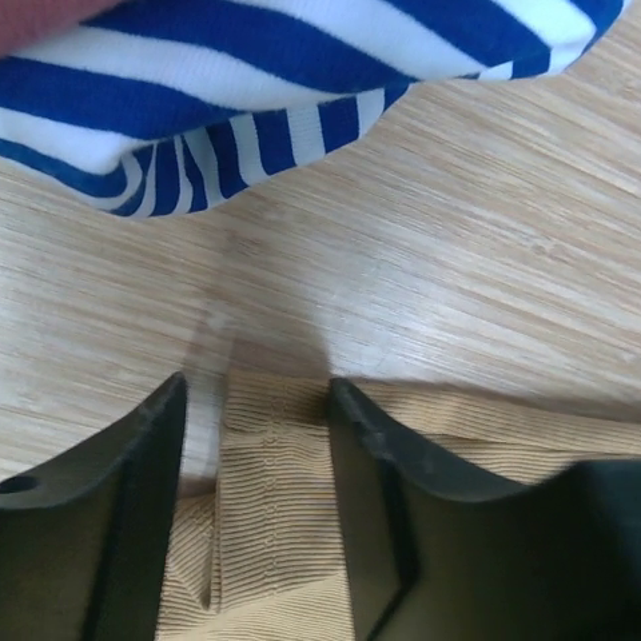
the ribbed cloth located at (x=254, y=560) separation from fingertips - 5.5cm
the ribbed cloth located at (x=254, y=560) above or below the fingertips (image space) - below
